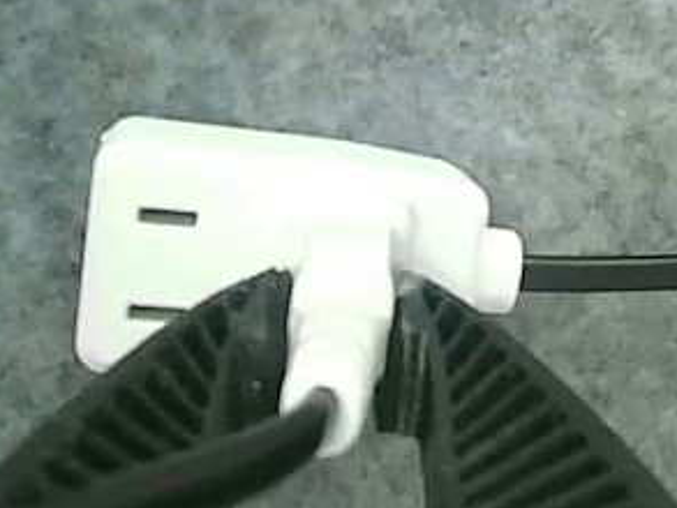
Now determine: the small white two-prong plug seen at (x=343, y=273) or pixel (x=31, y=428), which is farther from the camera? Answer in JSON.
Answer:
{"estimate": "pixel (x=31, y=428)"}
